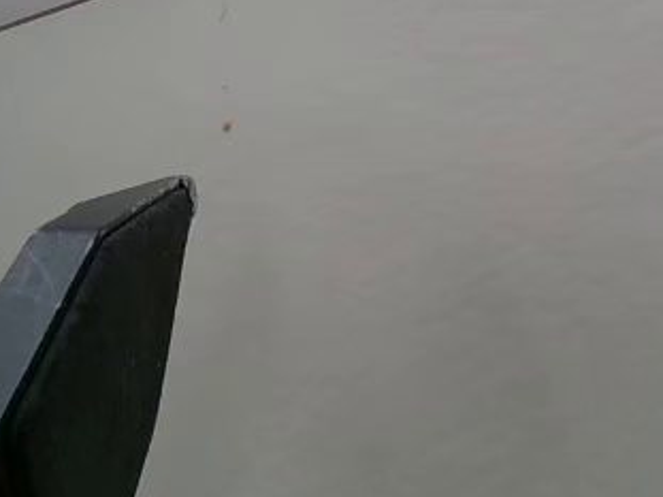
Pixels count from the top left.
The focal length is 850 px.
Tell me the distance between the camera and the point at (459, 318).
Options: 29 cm | 14 cm
-> 14 cm
What distance is the point at (608, 359) from the camera at?
Options: 13 cm | 23 cm | 8 cm
-> 13 cm
Camera-to-point at (397, 197) range?
Options: 56 cm | 30 cm | 108 cm | 15 cm
-> 15 cm
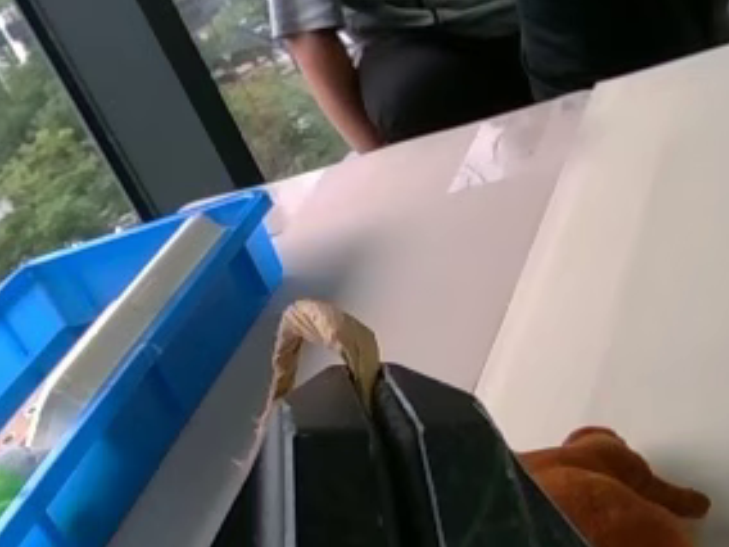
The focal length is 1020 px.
Tell me the distance between the camera and the point at (173, 417).
Options: 53 cm | 86 cm
-> 53 cm
What distance is the point at (378, 16) from the camera at?
Options: 209 cm | 135 cm
-> 135 cm
Camera-to-point at (463, 401) range?
Options: 34 cm | 17 cm | 8 cm | 70 cm
-> 8 cm
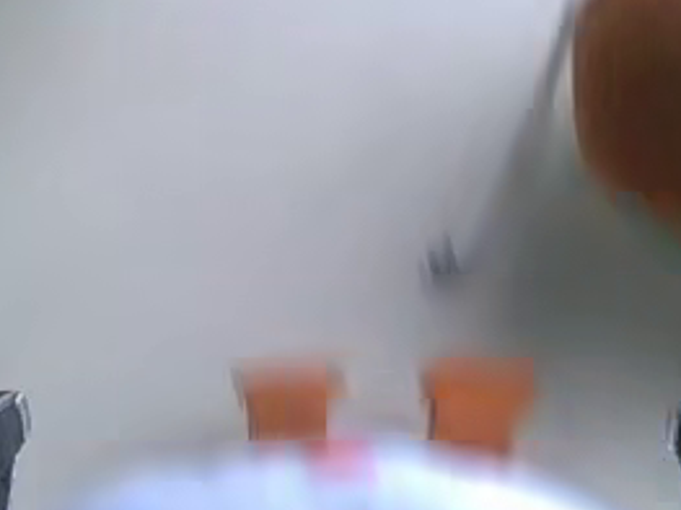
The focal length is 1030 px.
Tell me the distance between the camera and the point at (348, 169).
Options: 10 cm | 21 cm
-> 21 cm
What distance is the point at (265, 368) from the camera at?
Options: 5 cm | 10 cm | 33 cm | 18 cm
-> 18 cm
Camera-to-point at (299, 337) range?
Options: 18 cm | 12 cm
-> 18 cm
